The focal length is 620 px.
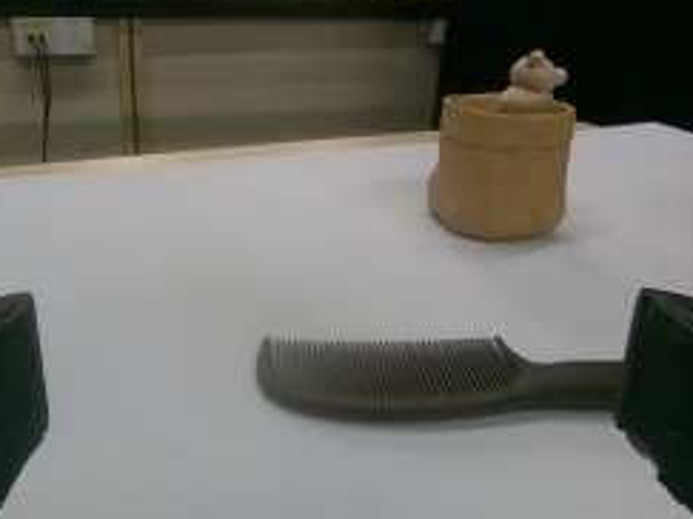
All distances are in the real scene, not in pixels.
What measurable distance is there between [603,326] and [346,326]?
0.127 m

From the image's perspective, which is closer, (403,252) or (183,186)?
(403,252)

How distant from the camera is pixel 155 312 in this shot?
283 mm

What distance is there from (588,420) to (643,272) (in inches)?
6.26

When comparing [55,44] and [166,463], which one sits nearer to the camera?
[166,463]

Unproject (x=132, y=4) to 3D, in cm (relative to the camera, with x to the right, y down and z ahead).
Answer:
(-48.0, -57.2, 134.9)

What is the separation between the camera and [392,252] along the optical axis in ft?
1.210

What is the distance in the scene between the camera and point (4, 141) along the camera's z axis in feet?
4.393

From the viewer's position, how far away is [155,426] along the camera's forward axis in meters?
0.217

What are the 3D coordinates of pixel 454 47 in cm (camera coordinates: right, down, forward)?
(24.8, -49.9, 151.2)

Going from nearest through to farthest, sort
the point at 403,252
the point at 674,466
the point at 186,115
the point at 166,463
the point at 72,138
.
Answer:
the point at 674,466, the point at 166,463, the point at 403,252, the point at 72,138, the point at 186,115

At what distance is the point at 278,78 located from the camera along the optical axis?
5.477 feet

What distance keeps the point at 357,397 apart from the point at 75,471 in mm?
108

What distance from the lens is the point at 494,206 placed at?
0.383m

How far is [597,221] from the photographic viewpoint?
1.456 ft

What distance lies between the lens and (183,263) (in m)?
0.330

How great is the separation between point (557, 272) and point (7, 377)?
0.334 m
